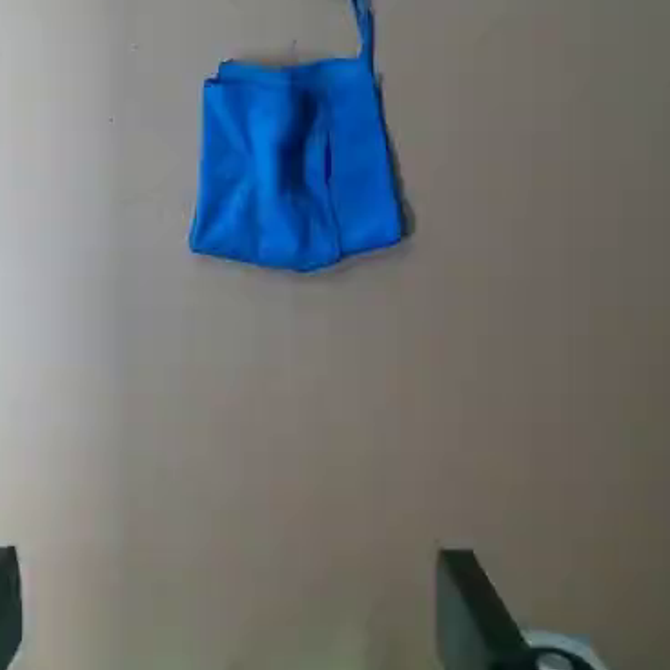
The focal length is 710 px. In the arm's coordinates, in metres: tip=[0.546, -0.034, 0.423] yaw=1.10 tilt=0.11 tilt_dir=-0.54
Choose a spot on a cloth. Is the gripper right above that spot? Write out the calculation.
Cloth: pixel (295, 195)
Going straight down, the gripper lands at: (266, 264)
Gap right in the image ≈ 0.022 m
Gap up in the image ≈ 0.053 m
Image right, in the arm's axes = (cos(yaw), sin(yaw)) = (cos(1.10), sin(1.10)) = (0.454, 0.891)
Image up, in the arm's axes = (-sin(yaw), cos(yaw)) = (-0.891, 0.454)
Move = gap right * image right + gap up * image up = 0.022 * (0.454, 0.891) + 0.053 * (-0.891, 0.454) = (-0.037, 0.044) m
New position = tip + move = (0.546, -0.034) + (-0.037, 0.044) = (0.509, 0.010) m
Length of the move = sqrt((-0.037)^2 + 0.044^2) = 0.057 m
Lined up (within 0.02 m)? 0.057 >= 0.02, so no
